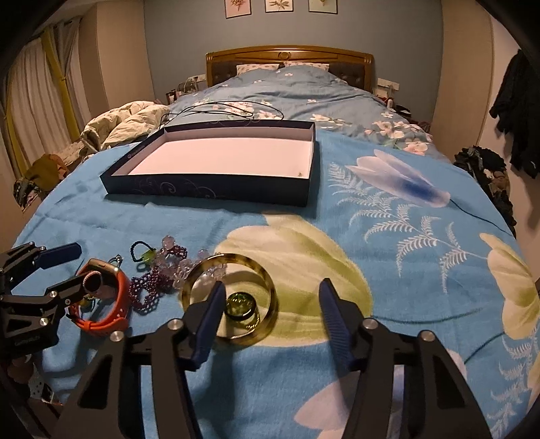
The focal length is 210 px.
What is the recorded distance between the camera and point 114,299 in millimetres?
132

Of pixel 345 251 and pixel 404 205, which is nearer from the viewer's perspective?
pixel 345 251

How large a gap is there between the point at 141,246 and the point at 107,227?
0.254ft

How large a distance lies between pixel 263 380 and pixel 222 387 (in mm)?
25

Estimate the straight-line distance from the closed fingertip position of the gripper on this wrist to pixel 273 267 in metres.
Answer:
0.027

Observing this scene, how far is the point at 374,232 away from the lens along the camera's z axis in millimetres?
173

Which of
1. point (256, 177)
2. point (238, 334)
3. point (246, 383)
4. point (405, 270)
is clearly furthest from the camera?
point (256, 177)

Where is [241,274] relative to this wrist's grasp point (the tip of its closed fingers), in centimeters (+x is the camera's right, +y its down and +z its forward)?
(-2.3, -0.7, 2.2)

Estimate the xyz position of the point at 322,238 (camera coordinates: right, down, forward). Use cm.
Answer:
(4.3, 0.4, 17.1)

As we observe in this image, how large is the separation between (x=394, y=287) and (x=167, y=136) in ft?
1.470

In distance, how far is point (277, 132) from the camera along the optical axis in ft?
1.049

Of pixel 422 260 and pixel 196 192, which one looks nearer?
pixel 422 260

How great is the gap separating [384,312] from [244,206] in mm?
157

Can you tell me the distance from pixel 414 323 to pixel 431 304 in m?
0.025

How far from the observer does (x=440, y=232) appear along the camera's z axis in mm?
169

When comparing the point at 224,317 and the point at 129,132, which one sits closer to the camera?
the point at 224,317

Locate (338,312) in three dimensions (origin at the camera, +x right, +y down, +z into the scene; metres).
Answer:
(0.031, 0.036, 0.087)

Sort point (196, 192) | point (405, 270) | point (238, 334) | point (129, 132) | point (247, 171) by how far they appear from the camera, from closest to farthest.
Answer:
point (238, 334), point (405, 270), point (196, 192), point (247, 171), point (129, 132)

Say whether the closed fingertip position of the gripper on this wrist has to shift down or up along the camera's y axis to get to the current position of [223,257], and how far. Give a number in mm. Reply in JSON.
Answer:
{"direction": "up", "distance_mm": 20}

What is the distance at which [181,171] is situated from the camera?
26.5cm

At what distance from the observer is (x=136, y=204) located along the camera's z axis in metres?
0.218

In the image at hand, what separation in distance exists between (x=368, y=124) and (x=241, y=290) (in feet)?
2.888

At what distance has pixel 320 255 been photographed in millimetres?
159

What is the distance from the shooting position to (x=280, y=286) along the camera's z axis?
14.3 cm

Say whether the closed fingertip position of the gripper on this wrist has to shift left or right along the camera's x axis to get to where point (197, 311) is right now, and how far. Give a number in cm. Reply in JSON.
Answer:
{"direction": "left", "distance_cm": 3.4}

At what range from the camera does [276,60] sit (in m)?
1.590

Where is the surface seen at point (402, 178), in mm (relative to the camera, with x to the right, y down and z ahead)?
(183, -78, 240)
